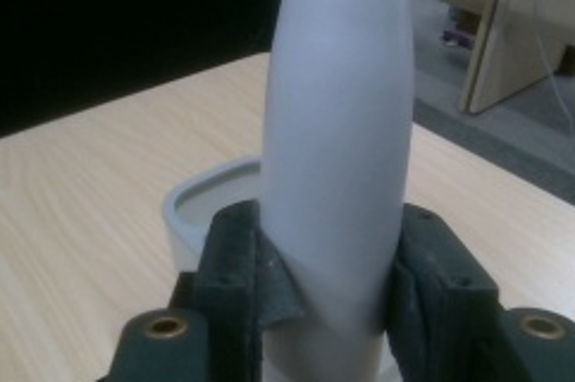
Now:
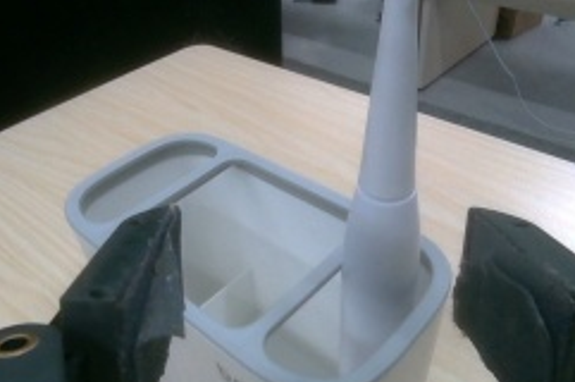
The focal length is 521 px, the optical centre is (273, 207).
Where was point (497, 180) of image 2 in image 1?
[532, 229]
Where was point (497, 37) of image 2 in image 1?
[560, 72]
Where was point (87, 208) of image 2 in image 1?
[179, 206]
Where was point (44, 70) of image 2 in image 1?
[118, 48]
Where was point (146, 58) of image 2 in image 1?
[213, 48]
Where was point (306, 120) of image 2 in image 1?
hidden
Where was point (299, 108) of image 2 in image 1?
hidden
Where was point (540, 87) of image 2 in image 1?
out of view
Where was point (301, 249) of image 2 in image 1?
hidden
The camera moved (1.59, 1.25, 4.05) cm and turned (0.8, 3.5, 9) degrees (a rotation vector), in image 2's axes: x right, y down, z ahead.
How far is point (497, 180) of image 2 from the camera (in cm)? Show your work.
In image 1: (532, 229)
Lens distortion: small
Corrected for the turn = (532, 229) rotated by (-0.8, -3.5, -9) degrees = (494, 198)
Parallax in y = 198 - 180 = 18 px
Pixels from centre = 198 - 207 = -9 px
Depth = (focal length · move down - pixels from centre · move ahead) / parallax = (521 · 1.25 - (-9) · 4.05) / 18 = (651.25 - (-36.45)) / 18 = 687.7 / 18 = 38.2 cm
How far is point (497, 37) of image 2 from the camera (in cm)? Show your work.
In image 1: (560, 72)
Lens distortion: small
Corrected for the turn = (560, 72) rotated by (-0.8, -3.5, -9) degrees = (496, 44)
Parallax in y = 44 - 37 = 7 px, too small to triangulate
Estimated depth ≈ 186.0 cm
